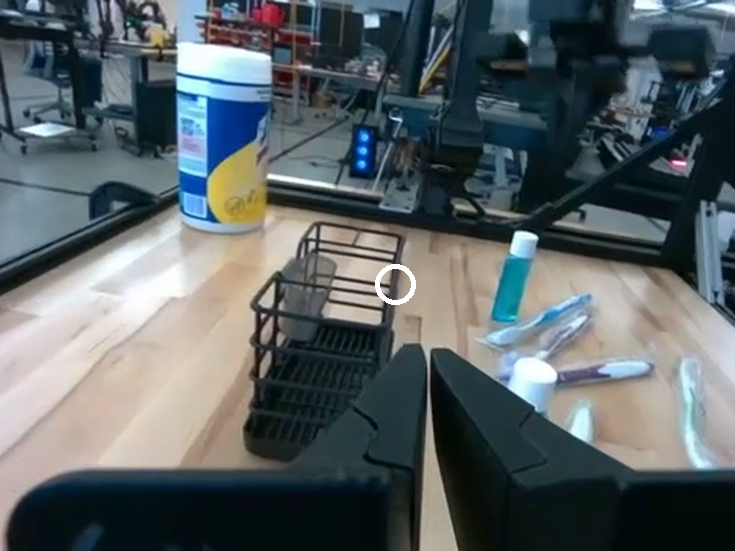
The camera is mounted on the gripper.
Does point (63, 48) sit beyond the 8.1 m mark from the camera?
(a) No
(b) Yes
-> a
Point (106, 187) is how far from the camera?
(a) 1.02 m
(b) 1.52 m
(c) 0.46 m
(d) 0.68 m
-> d
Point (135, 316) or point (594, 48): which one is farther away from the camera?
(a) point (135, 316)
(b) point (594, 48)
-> a
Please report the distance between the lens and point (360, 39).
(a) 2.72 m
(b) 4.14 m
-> b
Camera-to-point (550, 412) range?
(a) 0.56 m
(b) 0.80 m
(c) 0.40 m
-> c
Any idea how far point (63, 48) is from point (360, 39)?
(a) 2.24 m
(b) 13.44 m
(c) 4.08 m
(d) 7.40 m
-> a
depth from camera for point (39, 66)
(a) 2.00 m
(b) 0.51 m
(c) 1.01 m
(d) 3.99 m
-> d
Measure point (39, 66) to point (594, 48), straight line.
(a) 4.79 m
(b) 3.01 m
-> a
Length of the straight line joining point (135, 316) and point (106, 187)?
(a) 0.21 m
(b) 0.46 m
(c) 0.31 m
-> c
